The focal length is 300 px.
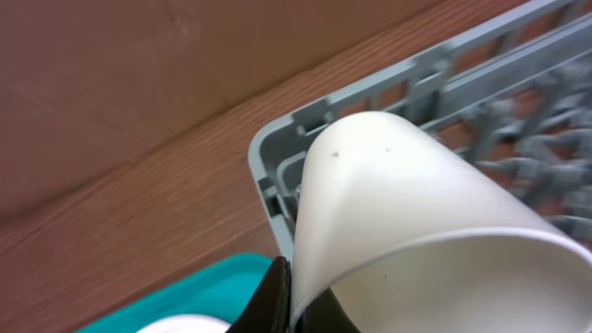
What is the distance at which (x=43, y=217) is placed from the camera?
0.362 m

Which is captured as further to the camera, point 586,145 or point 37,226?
point 37,226

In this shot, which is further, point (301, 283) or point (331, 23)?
point (331, 23)

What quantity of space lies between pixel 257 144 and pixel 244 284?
0.132 m

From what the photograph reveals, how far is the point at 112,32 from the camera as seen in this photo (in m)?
0.248

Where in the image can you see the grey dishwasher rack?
(275,176)

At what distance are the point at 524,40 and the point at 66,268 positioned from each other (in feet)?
1.583

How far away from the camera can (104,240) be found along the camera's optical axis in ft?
1.065

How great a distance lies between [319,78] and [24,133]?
0.309m

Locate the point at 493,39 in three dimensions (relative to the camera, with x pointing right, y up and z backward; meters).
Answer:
(0.153, 0.096, -0.227)

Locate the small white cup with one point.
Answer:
(398,193)

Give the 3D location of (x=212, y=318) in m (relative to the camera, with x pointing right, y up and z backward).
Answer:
(-0.067, -0.126, -0.245)

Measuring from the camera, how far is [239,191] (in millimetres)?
313

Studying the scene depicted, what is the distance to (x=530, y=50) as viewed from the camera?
24.4cm

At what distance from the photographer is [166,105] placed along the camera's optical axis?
32.7cm

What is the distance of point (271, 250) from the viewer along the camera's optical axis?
0.900 feet

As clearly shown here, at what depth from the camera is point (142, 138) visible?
34.9 centimetres

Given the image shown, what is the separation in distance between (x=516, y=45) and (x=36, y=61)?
38.7 cm

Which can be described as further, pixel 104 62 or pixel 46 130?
pixel 46 130
